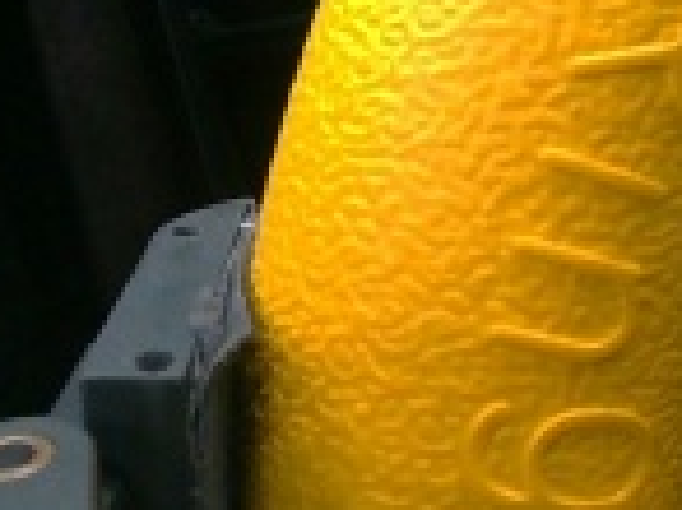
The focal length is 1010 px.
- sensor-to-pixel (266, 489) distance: 82 millimeters.
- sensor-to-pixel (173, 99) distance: 1621 millimeters.
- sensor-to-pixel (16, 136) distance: 1496 millimeters.
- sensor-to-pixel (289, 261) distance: 79 millimeters.
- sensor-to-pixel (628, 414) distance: 73 millimeters.
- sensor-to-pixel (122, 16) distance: 1600 millimeters.
